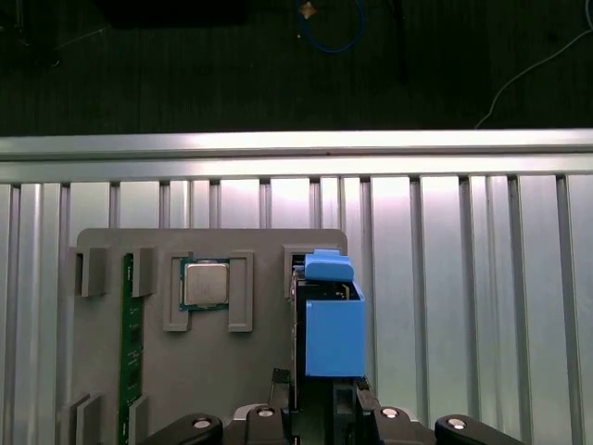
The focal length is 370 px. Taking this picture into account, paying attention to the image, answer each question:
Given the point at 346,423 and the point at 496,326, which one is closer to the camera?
the point at 346,423

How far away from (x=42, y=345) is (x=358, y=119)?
39.62 inches

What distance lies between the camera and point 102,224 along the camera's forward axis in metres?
0.285

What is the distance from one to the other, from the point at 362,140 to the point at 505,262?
14.9cm

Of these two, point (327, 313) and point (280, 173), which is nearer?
point (327, 313)

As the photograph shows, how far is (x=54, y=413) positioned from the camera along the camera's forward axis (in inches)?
10.86

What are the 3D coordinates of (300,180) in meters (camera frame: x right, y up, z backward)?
(0.003, 0.037, -0.291)

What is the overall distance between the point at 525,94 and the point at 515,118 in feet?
0.282

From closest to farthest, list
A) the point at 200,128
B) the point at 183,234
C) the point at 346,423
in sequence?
the point at 346,423
the point at 183,234
the point at 200,128

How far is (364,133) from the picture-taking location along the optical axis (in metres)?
0.293

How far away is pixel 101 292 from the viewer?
267mm

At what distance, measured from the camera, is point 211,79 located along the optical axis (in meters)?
1.110

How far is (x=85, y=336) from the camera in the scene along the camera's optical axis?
27.3 cm

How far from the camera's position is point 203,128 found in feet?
3.611

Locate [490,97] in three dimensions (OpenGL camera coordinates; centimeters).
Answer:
(60.3, 40.0, -112.9)

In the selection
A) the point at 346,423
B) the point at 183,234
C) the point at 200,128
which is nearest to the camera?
the point at 346,423

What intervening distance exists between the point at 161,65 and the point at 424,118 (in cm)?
82.0

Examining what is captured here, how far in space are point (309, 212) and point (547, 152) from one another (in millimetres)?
200

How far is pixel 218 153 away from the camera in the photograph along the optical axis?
29.2 centimetres

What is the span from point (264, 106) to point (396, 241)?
0.918 metres

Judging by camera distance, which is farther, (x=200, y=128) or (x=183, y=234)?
(x=200, y=128)

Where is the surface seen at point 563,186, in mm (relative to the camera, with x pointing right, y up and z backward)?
(218, 33, -295)

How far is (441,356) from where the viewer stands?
0.283m
